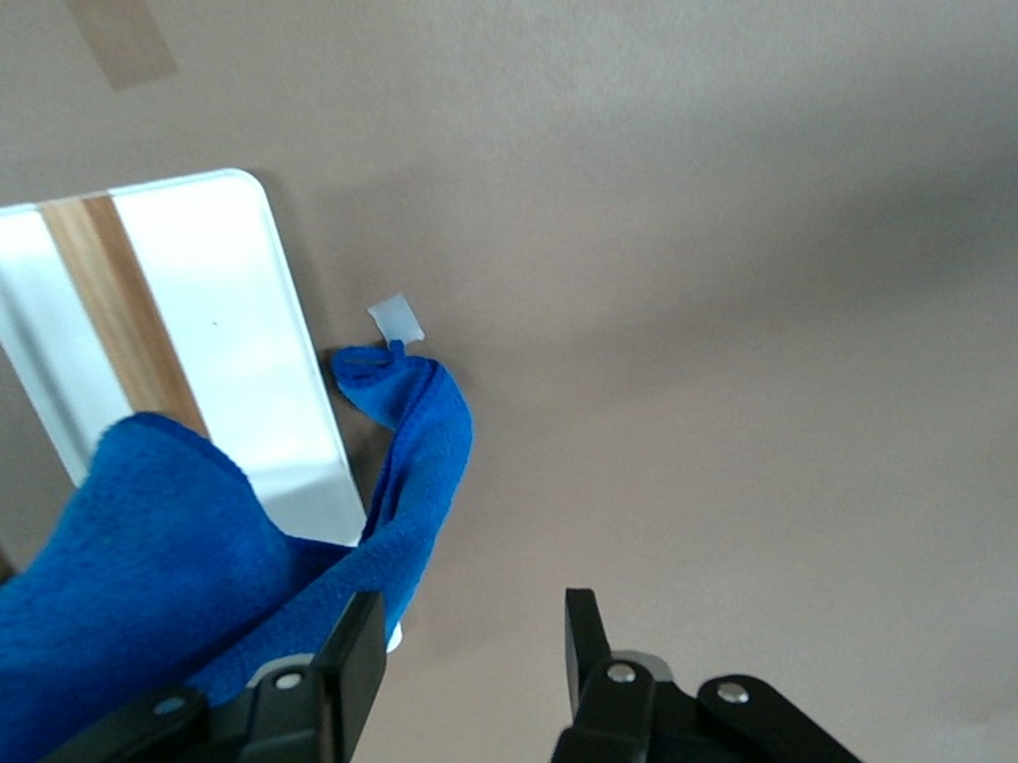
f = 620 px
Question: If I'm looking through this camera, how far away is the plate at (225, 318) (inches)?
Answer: 9.8 inches

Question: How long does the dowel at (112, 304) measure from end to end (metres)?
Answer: 0.054 metres

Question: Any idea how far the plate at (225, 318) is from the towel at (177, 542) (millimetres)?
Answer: 123 millimetres

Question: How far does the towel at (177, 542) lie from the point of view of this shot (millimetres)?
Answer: 152 millimetres

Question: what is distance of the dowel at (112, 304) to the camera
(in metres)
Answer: 0.142 metres

